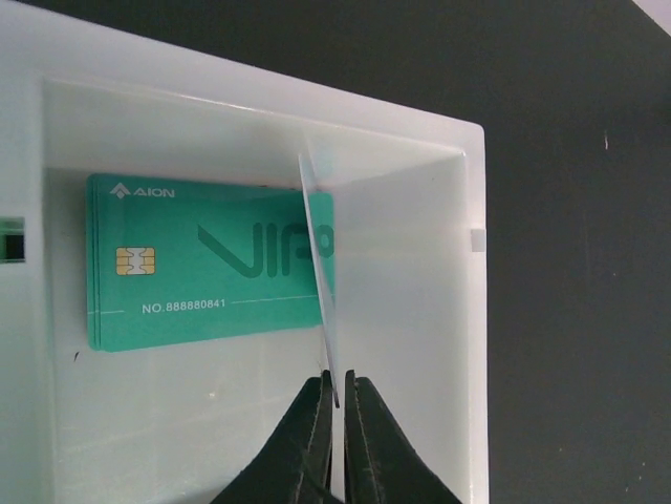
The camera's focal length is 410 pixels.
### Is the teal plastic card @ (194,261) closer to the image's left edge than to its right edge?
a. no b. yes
b. yes

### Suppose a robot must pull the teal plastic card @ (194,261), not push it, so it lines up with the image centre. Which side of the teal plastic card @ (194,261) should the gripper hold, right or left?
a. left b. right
b. right

